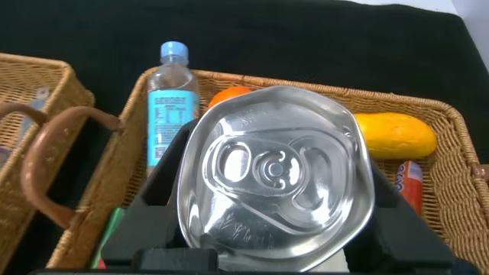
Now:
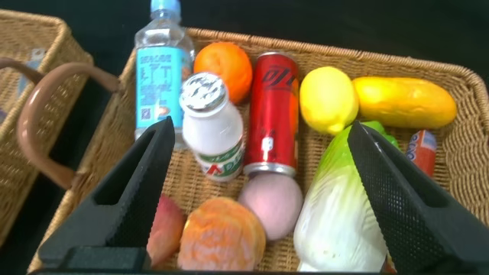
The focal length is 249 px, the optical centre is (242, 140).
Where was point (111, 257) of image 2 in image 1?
on the gripper
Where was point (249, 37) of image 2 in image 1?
[242, 77]
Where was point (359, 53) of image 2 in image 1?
[345, 90]
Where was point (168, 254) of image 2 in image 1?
out of view
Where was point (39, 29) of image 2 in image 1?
[45, 71]
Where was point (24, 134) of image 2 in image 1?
[28, 176]
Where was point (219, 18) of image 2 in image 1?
[215, 58]
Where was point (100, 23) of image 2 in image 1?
[102, 63]
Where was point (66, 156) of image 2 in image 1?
[65, 195]
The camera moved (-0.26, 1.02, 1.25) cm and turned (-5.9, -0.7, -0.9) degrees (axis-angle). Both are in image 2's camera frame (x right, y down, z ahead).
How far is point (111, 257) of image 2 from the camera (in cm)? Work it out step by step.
In image 1: it moves with the camera, so can't triangulate
Depth ≈ 6.1 cm
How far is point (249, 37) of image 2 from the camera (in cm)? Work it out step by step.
In image 1: (242, 77)
Lens distortion: small
With the camera's turn undone = (242, 77) rotated by (5.9, 0.7, 0.9) degrees = (246, 49)
Shift in y = 49 - 37 = 12 px
Pixels from centre = 49 - 140 = -91 px
Depth = (focal length × move down - pixels from centre × move ahead) / shift = (249 × 1.02 - (-91) × 1.25) / 12 = (253.98 - (-113.75)) / 12 = 367.73 / 12 = 30.6 cm
